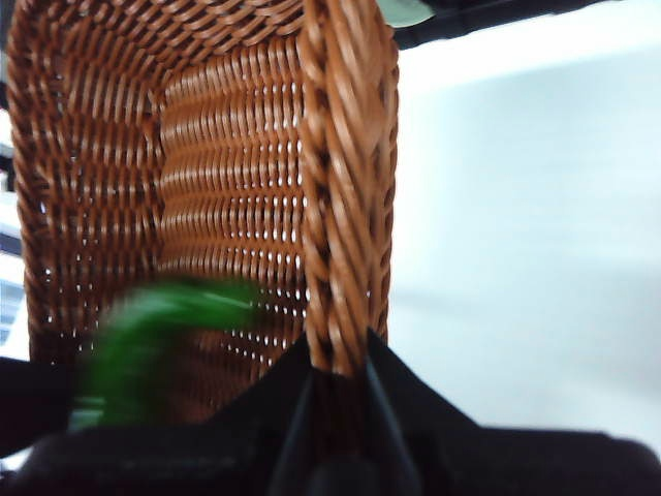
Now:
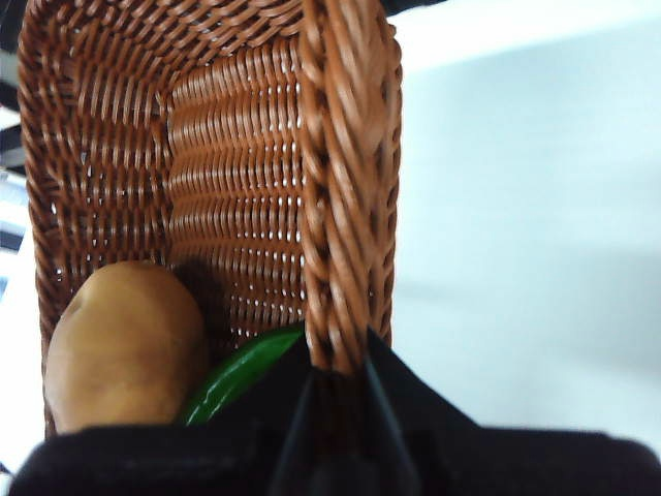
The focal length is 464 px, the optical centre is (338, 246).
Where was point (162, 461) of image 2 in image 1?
on the gripper
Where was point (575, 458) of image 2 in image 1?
on the gripper
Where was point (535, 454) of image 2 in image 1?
on the gripper
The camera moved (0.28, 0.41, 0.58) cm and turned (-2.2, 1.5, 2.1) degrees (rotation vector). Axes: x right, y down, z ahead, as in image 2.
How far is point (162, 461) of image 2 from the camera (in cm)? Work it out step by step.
In image 1: it moves with the camera, so can't triangulate
Estimated depth ~ 5.4 cm
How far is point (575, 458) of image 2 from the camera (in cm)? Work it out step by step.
In image 1: it moves with the camera, so can't triangulate
Estimated depth ~ 5.5 cm
